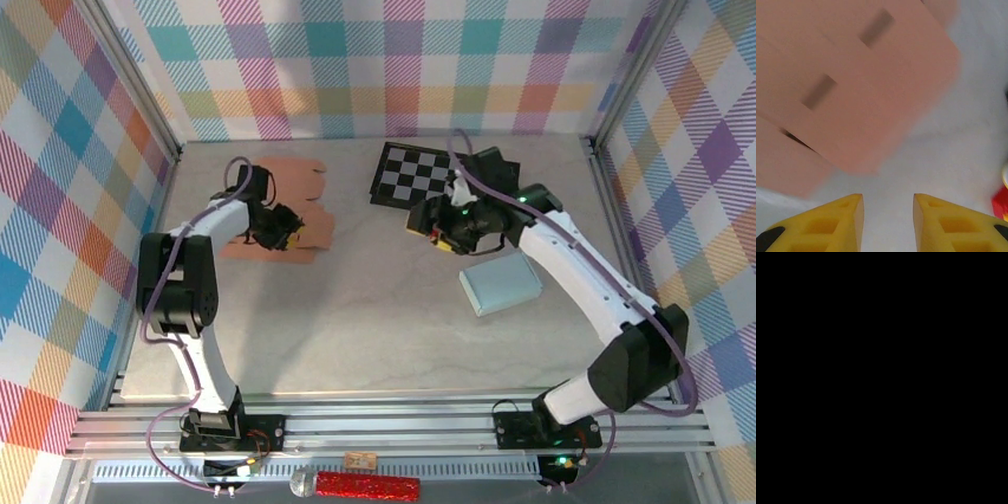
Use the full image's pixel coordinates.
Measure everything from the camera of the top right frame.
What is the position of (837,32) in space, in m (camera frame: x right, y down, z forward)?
(-0.024, -0.050, 0.110)

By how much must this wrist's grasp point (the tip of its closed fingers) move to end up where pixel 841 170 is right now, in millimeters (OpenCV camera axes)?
(-32, -4, 56)

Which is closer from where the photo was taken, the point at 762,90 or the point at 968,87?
the point at 762,90

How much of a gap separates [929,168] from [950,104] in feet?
0.217

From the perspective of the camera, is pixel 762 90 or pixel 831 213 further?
pixel 762 90

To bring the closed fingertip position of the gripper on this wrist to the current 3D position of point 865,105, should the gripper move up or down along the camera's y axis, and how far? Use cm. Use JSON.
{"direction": "up", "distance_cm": 4.9}

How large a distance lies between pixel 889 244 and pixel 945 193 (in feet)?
0.275

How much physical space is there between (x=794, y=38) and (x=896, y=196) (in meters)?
0.153

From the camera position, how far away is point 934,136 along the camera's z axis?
18.8 cm

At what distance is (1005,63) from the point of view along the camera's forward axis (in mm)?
202

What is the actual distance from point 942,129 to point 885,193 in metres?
0.078

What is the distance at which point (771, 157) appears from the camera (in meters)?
0.120

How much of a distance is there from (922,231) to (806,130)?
0.084 meters

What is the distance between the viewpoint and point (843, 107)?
12.9cm

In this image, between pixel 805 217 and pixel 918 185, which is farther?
pixel 918 185

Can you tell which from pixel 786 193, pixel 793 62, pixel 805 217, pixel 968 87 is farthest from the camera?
pixel 968 87

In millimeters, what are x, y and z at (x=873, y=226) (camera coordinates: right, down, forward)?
(-8, 95, 193)

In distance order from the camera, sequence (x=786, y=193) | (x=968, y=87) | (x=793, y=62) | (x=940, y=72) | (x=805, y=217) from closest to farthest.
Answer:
1. (x=805, y=217)
2. (x=793, y=62)
3. (x=786, y=193)
4. (x=940, y=72)
5. (x=968, y=87)

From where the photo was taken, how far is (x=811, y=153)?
13.2cm

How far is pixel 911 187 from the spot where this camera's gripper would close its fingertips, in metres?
0.112

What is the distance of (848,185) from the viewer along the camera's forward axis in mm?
158

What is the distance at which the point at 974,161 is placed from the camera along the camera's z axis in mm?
243

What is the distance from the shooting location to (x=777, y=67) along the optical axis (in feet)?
0.333

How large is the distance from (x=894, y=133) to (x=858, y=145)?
0.030 m

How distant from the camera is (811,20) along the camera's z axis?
10.1 cm

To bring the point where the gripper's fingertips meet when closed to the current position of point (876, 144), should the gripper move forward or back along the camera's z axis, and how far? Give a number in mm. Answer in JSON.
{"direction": "forward", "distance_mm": 63}

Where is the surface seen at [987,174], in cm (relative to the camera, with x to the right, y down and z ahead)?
(14.5, 6.6, 27.7)
